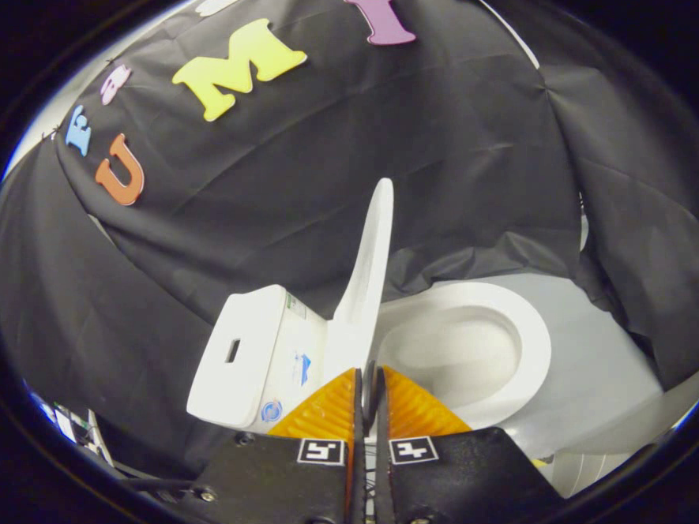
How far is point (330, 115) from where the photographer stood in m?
0.692

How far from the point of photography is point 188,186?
2.724 ft

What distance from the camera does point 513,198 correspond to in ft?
2.697

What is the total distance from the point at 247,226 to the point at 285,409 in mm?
840

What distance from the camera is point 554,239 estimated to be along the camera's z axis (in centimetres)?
82.3

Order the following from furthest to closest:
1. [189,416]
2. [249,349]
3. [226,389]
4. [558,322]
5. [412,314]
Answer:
[189,416]
[558,322]
[412,314]
[249,349]
[226,389]

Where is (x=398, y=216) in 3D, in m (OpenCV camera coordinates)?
(0.198, -0.214, 1.016)

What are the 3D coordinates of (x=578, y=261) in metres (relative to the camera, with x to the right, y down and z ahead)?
(0.977, -0.012, 0.756)

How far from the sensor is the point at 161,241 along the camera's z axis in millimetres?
960

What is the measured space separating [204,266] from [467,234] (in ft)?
4.074

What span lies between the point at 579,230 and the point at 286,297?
3.652 feet

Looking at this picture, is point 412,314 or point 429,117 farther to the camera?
point 429,117

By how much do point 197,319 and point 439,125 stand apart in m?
1.465

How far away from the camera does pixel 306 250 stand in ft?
3.640

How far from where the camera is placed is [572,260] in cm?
78.7

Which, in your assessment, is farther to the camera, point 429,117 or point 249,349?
point 429,117

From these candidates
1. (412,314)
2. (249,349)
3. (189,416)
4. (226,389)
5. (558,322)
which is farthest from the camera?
(189,416)

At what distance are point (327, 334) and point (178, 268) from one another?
0.953 m

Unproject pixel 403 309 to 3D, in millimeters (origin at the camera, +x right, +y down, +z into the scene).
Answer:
(122, 125, 563)

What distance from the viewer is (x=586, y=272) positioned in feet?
2.343

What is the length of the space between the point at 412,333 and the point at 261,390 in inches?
14.75

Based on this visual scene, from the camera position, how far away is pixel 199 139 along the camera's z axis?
0.692 metres
